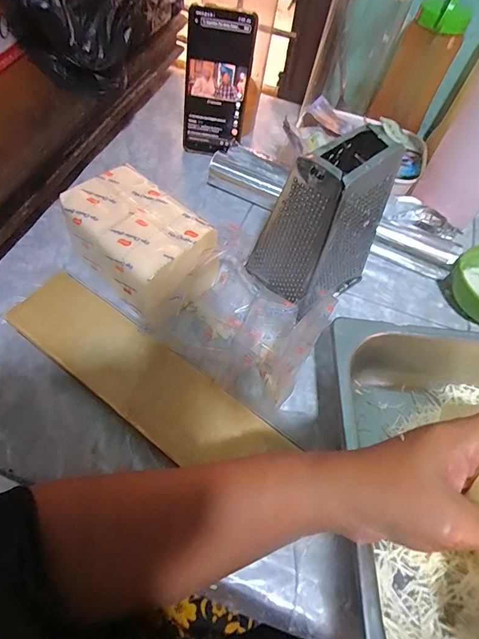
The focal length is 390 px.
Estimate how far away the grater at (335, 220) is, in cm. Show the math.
Edges: (375, 125), (287, 301)
Real span parallel to the image plane: about 18.2 cm
Apparent span = sqrt((375 - 287)^2 + (301 - 125)^2) = 197 px
Distance = focal length * real span / apparent span = 390 * 18.2 / 197 = 36.0 cm
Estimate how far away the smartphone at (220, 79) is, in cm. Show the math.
Edges: (221, 8), (213, 153)
Real span parallel to the image plane: about 17.9 cm
Apparent span = sqrt((221 - 213)^2 + (153 - 8)^2) = 145 px
Distance = focal length * real span / apparent span = 390 * 17.9 / 145 = 48.1 cm
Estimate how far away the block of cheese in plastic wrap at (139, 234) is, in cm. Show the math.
Edges: (82, 182), (195, 299)
Real span parallel to the image plane: about 16.0 cm
Apparent span = sqrt((195 - 82)^2 + (299 - 182)^2) = 163 px
Distance = focal length * real span / apparent span = 390 * 16.0 / 163 = 38.3 cm
